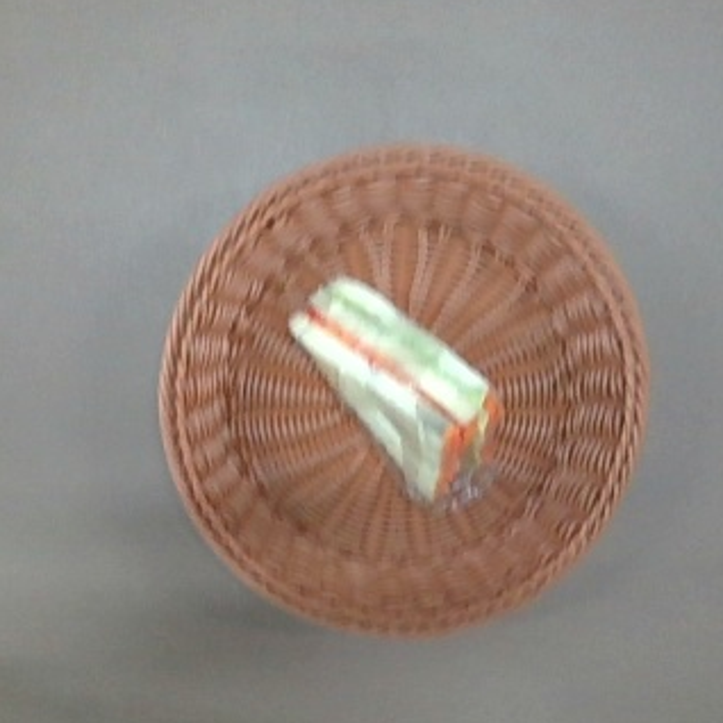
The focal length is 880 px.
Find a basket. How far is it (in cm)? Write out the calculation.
Location: (258, 494)
Opposite edges: (367, 630), (441, 149)
Span in pixels = sqrt((441 - 367)^2 + (630 - 149)^2) = 487 px
Physical span ≈ 28.9 cm
Distance from the camera = focal length * physical span / span in pixels = 880 * 28.9 / 487 = 52.2 cm
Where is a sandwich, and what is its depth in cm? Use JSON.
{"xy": [392, 383], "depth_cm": 48.0}
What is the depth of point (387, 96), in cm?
54.1
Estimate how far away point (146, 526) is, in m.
0.600
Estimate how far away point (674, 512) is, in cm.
59.5
